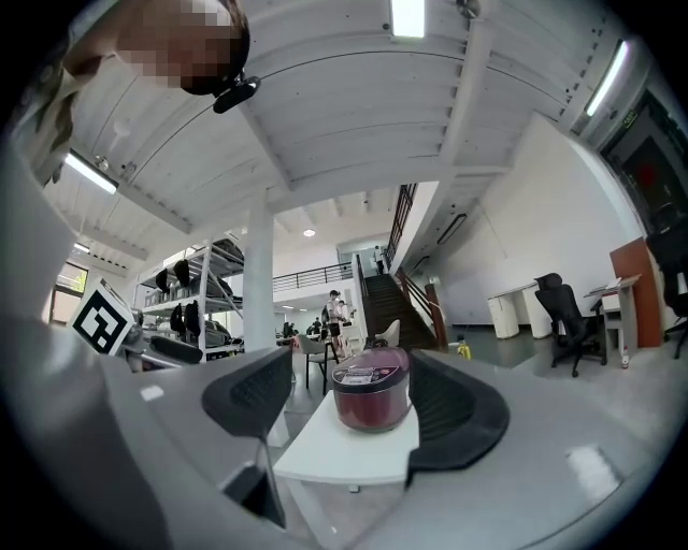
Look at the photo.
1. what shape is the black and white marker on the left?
It's a square with a blocky pattern inside.
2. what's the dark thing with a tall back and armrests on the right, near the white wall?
a black office chair
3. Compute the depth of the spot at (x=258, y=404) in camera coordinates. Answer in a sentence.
The depth is 0.06 m.
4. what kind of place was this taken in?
a large indoor workshop or office space
